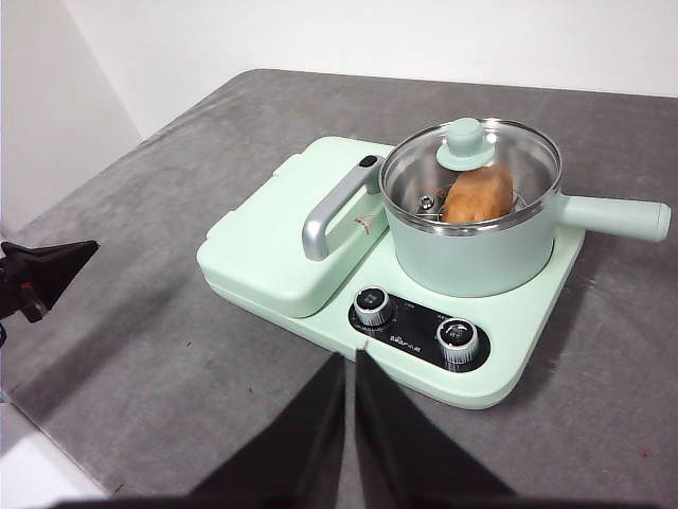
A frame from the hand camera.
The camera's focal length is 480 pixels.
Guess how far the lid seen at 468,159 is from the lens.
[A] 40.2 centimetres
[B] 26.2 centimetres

[A] 40.2 centimetres

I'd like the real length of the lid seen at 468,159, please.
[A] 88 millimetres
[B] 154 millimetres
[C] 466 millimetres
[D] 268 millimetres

[B] 154 millimetres

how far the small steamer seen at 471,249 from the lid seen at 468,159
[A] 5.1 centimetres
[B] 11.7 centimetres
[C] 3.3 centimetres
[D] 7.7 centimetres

[D] 7.7 centimetres

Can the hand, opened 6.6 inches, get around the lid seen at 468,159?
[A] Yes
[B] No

[A] Yes

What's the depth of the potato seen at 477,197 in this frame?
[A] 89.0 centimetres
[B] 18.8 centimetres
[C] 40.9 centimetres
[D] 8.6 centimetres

[C] 40.9 centimetres

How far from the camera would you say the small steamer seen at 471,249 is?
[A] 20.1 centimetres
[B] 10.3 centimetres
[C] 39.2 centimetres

[C] 39.2 centimetres

